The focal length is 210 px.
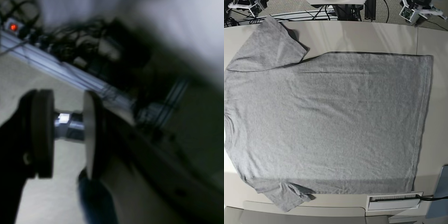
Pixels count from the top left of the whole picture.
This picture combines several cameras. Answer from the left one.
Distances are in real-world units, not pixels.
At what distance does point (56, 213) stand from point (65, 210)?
4.9 cm

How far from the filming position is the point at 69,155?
926 millimetres

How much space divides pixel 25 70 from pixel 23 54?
0.12 meters

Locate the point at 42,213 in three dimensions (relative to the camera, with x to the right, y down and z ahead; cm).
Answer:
(-34.3, 51.1, 96.3)

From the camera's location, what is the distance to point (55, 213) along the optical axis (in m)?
0.99

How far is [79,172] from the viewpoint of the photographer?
3.181ft

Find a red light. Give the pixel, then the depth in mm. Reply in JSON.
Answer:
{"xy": [13, 27], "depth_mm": 626}

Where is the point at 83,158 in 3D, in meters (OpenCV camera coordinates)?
(-0.136, 0.217, 0.953)

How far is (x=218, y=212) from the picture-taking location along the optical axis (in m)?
0.06

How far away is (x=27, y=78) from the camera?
2.558ft

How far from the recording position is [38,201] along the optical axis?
36.91 inches

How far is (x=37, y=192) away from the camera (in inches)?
36.23

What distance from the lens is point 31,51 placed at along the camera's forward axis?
66.6cm
